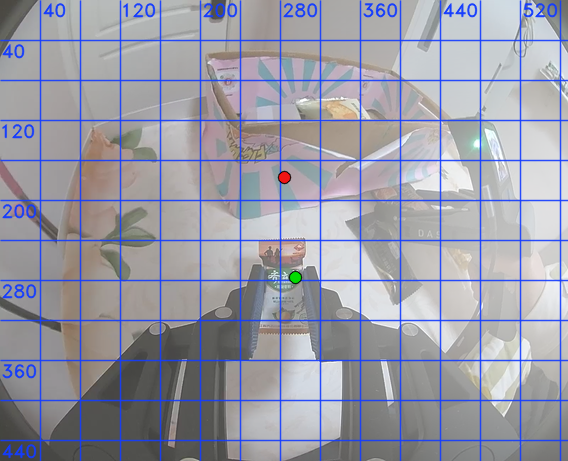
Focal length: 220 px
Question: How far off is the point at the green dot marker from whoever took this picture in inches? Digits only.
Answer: 4.8

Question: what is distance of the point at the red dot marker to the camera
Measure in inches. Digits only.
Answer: 6.6

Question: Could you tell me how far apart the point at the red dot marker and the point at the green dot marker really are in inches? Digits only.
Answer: 3.2

